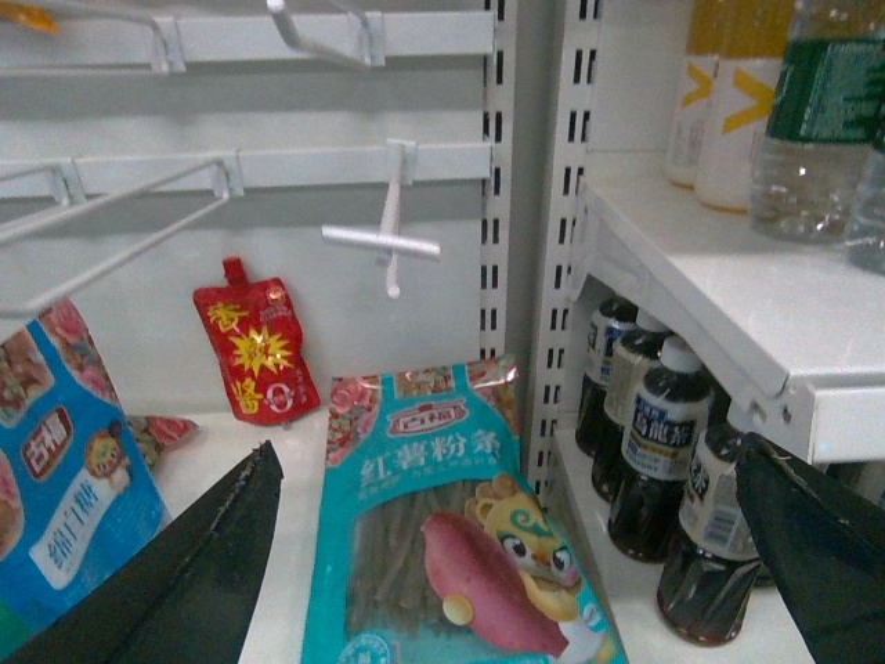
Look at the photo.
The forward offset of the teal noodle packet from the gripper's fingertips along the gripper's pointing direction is 7.6 inches.
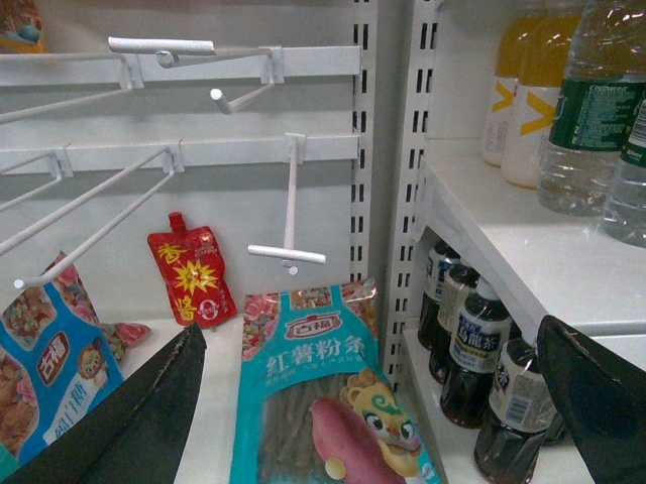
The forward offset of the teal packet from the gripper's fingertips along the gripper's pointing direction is 8.5 inches.
